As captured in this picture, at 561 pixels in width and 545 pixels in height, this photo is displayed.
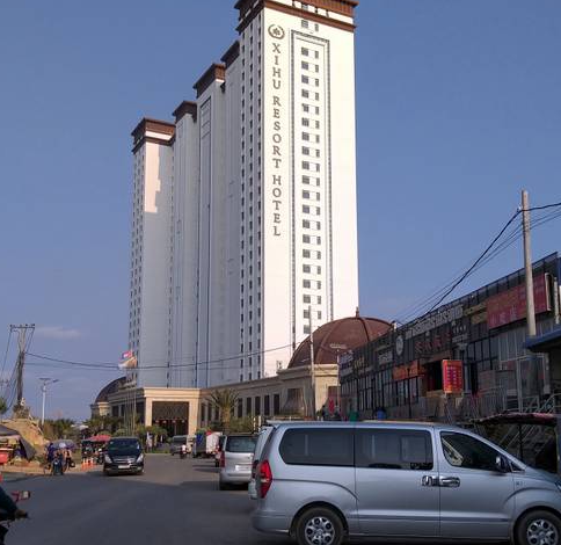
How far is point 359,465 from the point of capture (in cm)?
1110

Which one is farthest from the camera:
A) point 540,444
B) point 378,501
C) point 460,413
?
point 460,413

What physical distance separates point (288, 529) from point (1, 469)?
3627 centimetres

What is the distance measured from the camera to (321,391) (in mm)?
77300

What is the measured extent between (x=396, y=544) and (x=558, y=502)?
8.69ft

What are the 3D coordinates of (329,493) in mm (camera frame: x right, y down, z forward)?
(721, 3227, 10917)

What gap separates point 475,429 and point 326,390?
167 feet

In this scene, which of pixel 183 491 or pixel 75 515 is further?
pixel 183 491

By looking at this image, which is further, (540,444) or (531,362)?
(531,362)

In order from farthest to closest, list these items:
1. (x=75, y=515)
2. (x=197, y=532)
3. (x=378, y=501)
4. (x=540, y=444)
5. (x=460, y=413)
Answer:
(x=460, y=413)
(x=540, y=444)
(x=75, y=515)
(x=197, y=532)
(x=378, y=501)

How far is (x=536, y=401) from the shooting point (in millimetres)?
26177

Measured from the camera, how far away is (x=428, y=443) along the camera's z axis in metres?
11.2

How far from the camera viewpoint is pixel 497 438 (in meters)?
23.6

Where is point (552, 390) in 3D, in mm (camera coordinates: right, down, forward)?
(9269, 4015, 25295)

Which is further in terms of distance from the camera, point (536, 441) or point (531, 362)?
point (531, 362)

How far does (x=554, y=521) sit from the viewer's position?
1073cm

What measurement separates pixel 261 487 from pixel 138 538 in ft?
10.6

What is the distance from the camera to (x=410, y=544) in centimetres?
1195

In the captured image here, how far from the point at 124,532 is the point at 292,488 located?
14.7ft

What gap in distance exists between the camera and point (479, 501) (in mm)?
10816

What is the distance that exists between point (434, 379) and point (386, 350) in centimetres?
772

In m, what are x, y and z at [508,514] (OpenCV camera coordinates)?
(3.30, 3.51, 10.77)

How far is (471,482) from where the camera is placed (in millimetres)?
10881
